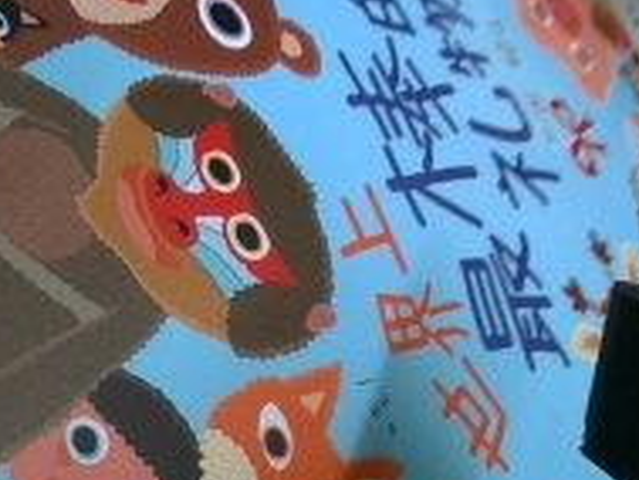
What's the range from the camera to pixel (x=623, y=204)?
A: 0.137 meters B: 0.333 meters C: 0.213 meters
C
Compute the depth of pixel (x=613, y=268) in camera coordinates.
A: 0.194 meters B: 0.114 meters
A
Camera-to-pixel (x=613, y=15) range?
A: 0.274 meters B: 0.139 meters C: 0.071 meters
A
In this picture, how far from the camera is pixel (x=512, y=25)?
A: 0.213 meters B: 0.309 meters
A
